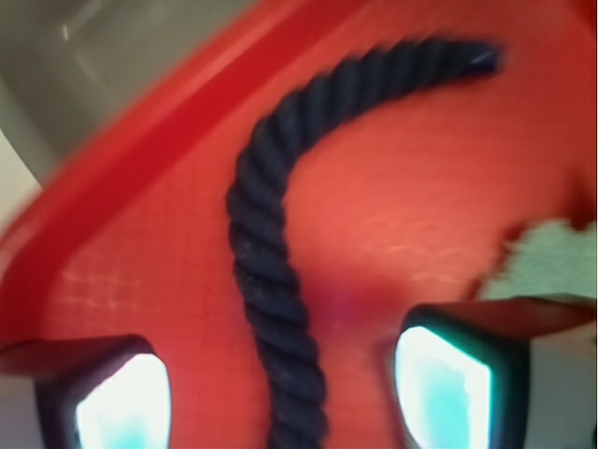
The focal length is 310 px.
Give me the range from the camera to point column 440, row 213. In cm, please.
9.5
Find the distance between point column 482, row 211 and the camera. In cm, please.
9.5
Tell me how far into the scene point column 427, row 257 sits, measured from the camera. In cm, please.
9.4
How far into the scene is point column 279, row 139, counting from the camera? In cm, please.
9.4
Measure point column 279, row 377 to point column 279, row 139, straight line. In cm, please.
6.9
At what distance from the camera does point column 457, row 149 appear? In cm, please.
9.6
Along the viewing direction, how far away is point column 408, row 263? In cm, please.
9.5
